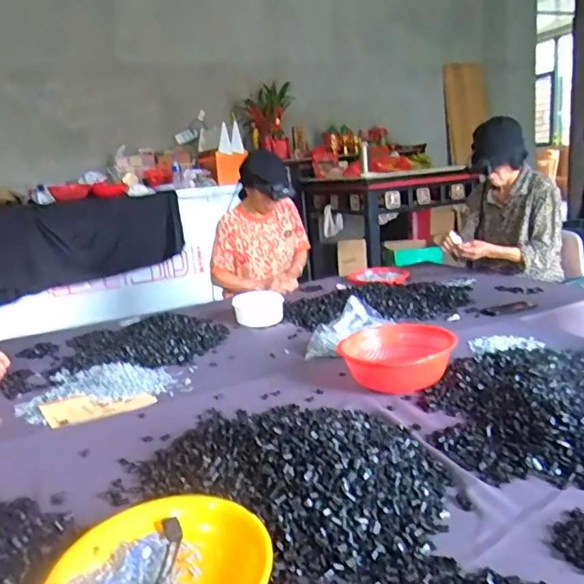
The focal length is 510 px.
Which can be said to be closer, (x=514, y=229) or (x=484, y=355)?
(x=484, y=355)

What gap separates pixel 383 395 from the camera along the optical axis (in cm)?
101.9

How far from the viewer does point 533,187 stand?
6.210 feet

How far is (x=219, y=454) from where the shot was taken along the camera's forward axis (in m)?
0.763

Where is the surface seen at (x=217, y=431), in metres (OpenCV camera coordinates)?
(-0.119, 0.223, 0.819)

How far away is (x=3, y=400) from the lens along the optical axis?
48.36 inches

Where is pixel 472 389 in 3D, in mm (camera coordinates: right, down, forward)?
(344, 185, 976)

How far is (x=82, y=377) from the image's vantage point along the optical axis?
1.294 meters

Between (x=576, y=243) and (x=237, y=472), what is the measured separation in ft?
5.989

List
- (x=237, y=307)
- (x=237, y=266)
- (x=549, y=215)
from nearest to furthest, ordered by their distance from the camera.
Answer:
(x=237, y=307) → (x=549, y=215) → (x=237, y=266)

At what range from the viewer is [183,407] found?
3.430 feet

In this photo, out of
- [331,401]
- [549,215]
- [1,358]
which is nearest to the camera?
[331,401]

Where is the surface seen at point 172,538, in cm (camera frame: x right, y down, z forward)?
(-15.3, 31.7, 65.8)

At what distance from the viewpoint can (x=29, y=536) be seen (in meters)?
0.663

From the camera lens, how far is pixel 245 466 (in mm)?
722

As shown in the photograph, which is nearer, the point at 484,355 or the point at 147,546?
the point at 147,546

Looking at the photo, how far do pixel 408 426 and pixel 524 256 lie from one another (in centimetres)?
133.2

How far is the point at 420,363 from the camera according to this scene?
969 mm

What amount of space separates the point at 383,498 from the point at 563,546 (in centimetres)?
21.0

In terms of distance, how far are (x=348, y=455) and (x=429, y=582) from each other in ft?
0.618

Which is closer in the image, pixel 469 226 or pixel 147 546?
pixel 147 546

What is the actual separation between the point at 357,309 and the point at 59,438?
76.6cm

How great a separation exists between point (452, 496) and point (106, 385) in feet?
2.716
